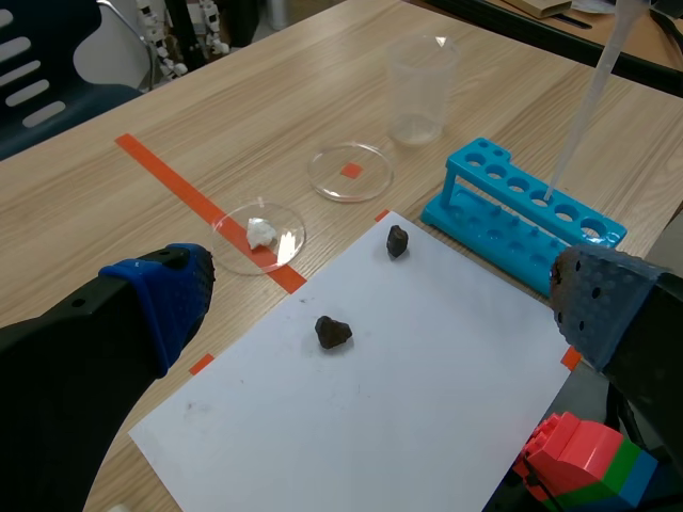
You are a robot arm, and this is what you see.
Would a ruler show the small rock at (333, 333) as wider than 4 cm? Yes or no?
no

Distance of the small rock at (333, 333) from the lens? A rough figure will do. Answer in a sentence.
As far as I can tell, the small rock at (333, 333) is 32 cm from the camera.

